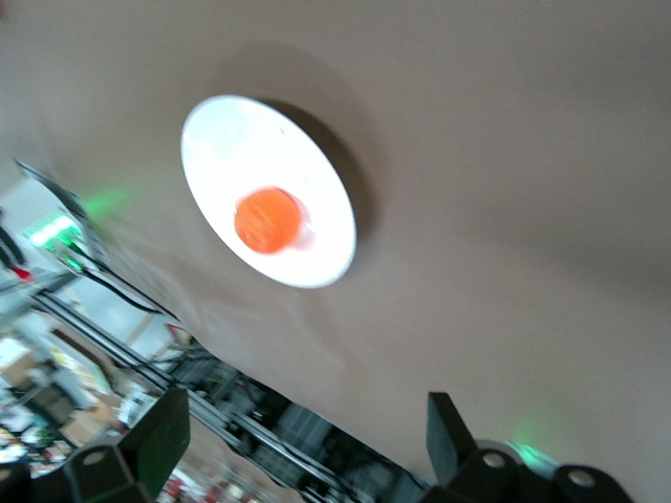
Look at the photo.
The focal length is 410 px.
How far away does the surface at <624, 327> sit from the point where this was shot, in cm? 33.4 cm
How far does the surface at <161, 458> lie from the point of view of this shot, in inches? 5.0 in
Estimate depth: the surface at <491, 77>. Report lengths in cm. 27.7 cm
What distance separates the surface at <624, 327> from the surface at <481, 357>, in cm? 14.6 cm
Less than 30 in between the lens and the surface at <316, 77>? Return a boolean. True
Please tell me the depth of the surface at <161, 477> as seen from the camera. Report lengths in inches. 5.0 in
